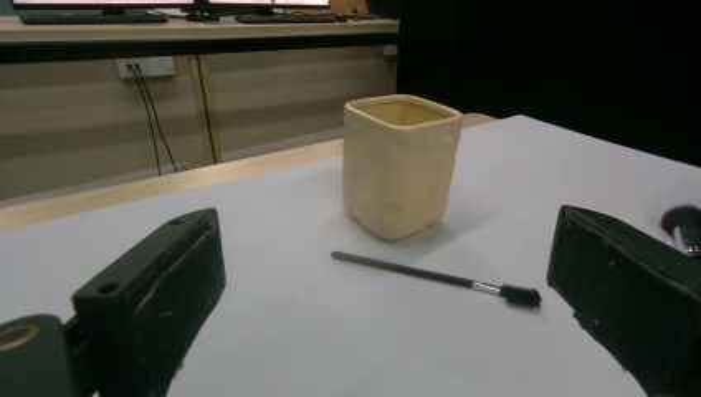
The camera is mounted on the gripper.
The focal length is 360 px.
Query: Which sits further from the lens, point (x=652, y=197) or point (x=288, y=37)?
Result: Point (x=288, y=37)
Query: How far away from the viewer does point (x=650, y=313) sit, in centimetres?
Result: 6.4 cm
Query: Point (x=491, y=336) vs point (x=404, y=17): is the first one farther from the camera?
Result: Nope
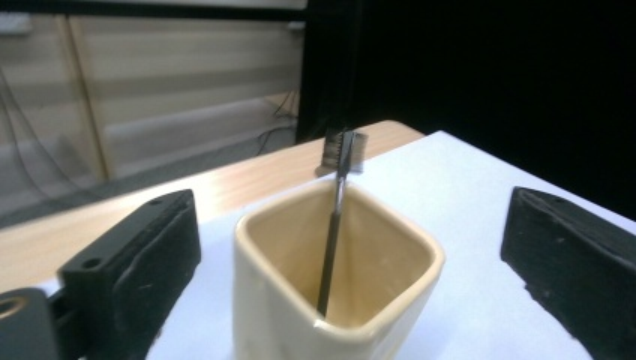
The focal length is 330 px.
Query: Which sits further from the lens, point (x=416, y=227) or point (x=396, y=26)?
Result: Point (x=396, y=26)
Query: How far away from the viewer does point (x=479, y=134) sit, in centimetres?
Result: 102.9 cm
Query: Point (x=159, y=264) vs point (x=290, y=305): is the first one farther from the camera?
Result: Nope
